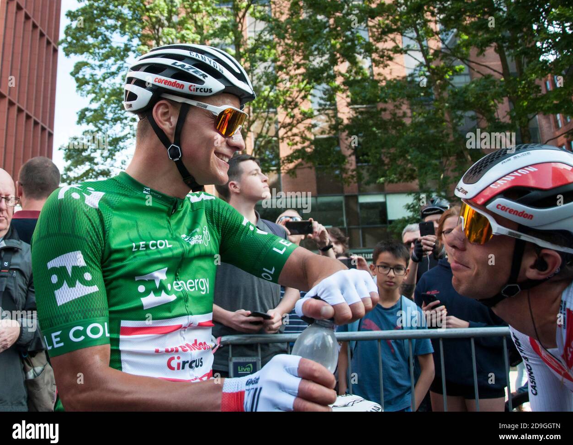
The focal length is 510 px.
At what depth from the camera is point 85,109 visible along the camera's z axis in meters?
21.7

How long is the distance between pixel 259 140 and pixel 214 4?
19.3ft

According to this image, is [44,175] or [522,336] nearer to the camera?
[522,336]

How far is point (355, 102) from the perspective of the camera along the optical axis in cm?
1928

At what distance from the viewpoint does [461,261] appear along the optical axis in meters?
2.64

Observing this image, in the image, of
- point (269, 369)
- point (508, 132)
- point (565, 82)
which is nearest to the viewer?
point (269, 369)

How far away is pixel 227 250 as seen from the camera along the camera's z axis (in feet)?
9.13

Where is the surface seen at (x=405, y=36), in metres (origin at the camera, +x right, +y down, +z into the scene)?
(4.38, -6.83, 18.66)

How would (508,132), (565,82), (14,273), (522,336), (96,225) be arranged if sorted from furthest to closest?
(508,132), (565,82), (14,273), (522,336), (96,225)

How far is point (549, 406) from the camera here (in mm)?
2734

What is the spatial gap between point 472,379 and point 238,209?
2.75 m

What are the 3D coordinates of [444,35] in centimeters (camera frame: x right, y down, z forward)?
(564, -669, 1819)

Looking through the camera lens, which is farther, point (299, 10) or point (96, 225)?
point (299, 10)

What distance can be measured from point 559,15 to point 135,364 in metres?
13.2

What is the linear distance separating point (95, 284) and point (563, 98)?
46.5 ft

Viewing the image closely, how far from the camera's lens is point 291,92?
21477mm

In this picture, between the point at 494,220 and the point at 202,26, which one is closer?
the point at 494,220

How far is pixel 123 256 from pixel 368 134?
19.9 m

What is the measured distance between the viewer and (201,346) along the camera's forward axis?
2325 millimetres

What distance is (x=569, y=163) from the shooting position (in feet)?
8.02

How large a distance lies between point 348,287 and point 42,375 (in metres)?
3.43

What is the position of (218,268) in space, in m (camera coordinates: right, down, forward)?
(-0.64, 0.43, 4.73)

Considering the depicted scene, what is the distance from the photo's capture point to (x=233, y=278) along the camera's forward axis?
4.67 m
